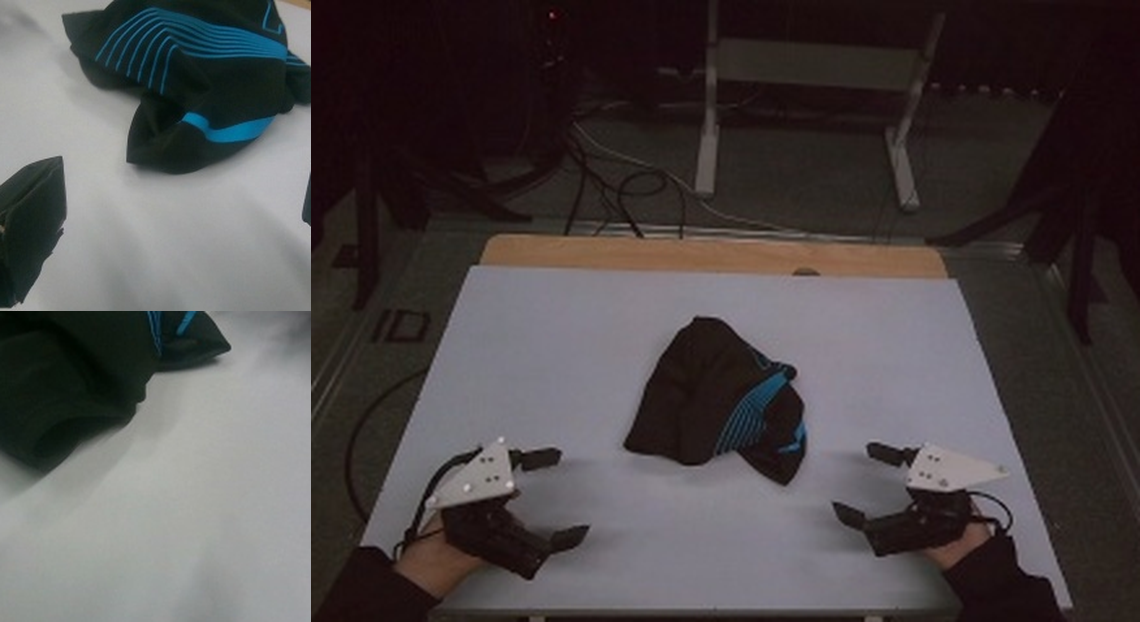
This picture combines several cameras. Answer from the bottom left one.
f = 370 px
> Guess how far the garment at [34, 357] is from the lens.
Approx. 211mm.
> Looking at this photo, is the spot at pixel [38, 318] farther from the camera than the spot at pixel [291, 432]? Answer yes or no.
No.
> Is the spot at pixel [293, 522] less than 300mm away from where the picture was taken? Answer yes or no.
Yes.
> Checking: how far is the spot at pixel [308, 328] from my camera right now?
Approx. 395mm.
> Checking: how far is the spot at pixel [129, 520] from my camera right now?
Approx. 192mm.
